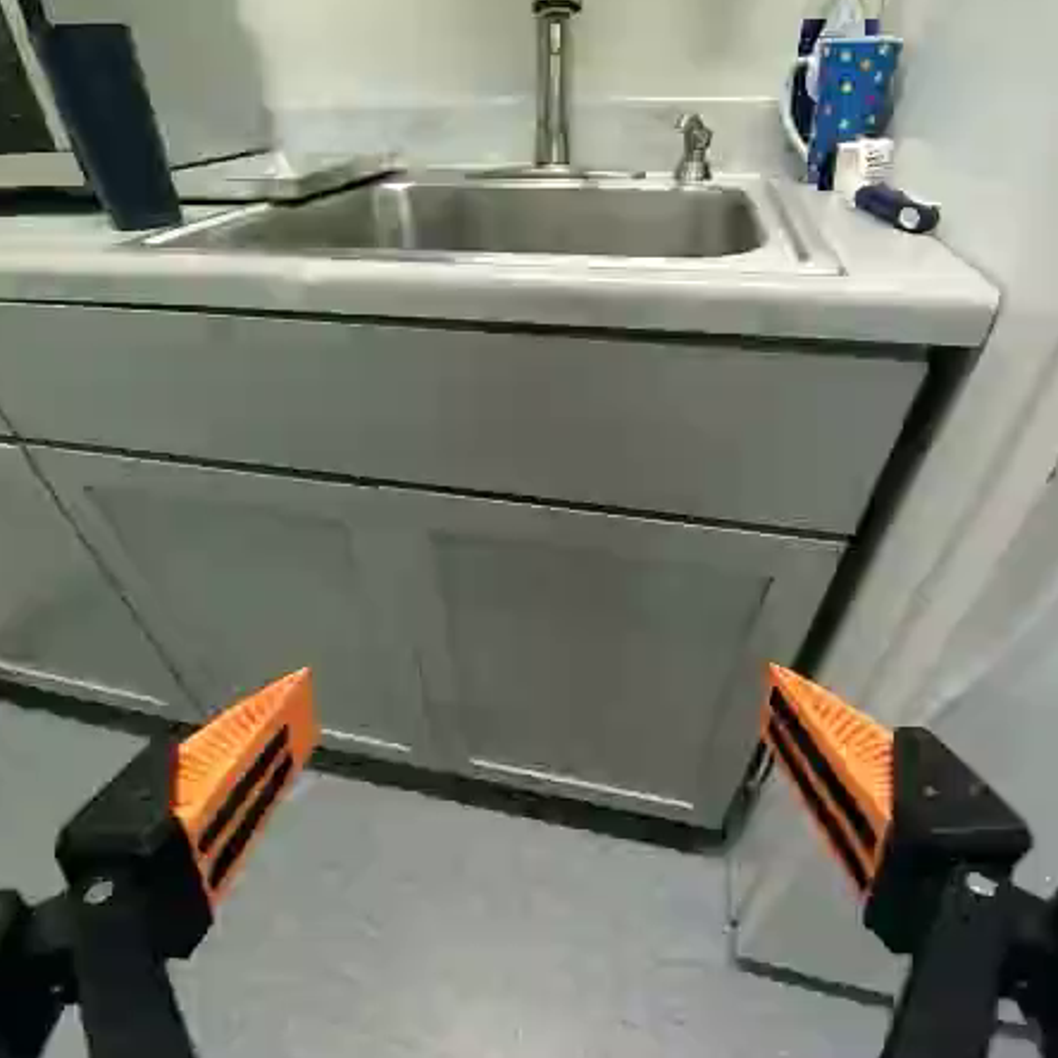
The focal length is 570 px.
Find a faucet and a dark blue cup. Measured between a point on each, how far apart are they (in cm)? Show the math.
Faucet: at (551, 70), depth ≈ 71.7 cm
Dark blue cup: at (110, 132), depth ≈ 53.6 cm
Gap in the image plane ≈ 47.9 cm
Depth gap = 71.7 - 53.6 = 18.1 cm
Distance = √(gap in the image plane² + depth gap²) = √(47.9² + 18.1²) = 51.2 cm
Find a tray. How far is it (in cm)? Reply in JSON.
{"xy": [287, 177], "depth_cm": 69.1}
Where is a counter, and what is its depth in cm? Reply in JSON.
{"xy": [3, 256], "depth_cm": 53.6}
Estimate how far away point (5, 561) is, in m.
0.834
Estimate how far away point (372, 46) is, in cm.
86.0
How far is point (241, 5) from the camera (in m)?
0.858
